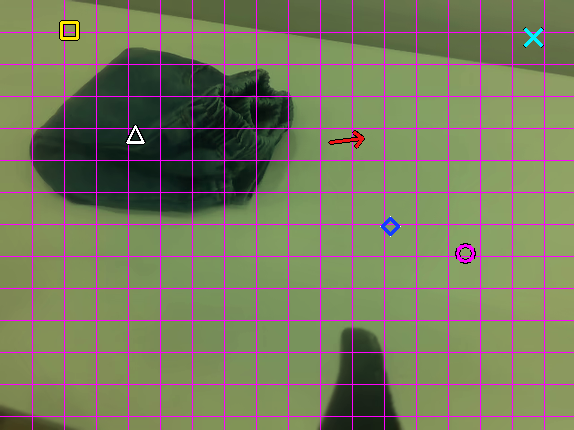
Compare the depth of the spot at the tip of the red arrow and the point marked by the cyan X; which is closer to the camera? the spot at the tip of the red arrow
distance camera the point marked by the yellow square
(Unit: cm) 79.7 centimetres
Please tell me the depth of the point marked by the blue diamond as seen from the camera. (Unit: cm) 56.1 centimetres
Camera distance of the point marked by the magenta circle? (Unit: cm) 53.8 centimetres
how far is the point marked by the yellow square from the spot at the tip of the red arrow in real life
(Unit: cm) 46.6 centimetres
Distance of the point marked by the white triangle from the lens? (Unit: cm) 55.3 centimetres
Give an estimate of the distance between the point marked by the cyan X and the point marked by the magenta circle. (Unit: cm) 40.3 centimetres
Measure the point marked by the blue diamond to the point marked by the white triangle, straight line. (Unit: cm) 27.5 centimetres
